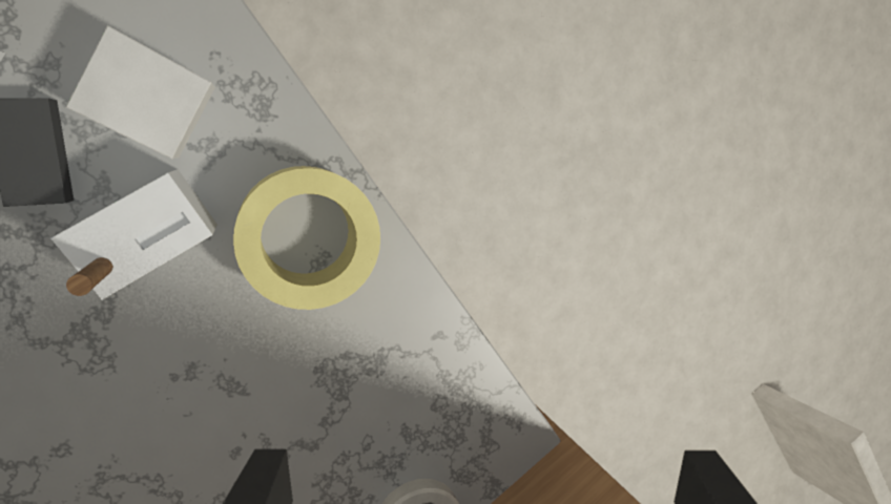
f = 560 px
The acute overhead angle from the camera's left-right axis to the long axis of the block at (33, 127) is 88 deg.
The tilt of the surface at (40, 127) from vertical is 90 deg.
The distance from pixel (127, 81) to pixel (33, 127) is 8 centimetres.
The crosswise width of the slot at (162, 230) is 1 centimetre.
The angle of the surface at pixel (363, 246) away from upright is 89 deg.
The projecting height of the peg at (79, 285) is 6 centimetres.
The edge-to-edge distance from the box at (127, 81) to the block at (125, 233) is 1 centimetre.
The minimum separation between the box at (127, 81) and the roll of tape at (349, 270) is 6 centimetres.
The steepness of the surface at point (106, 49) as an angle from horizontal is 0 deg.
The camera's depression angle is 69 deg.
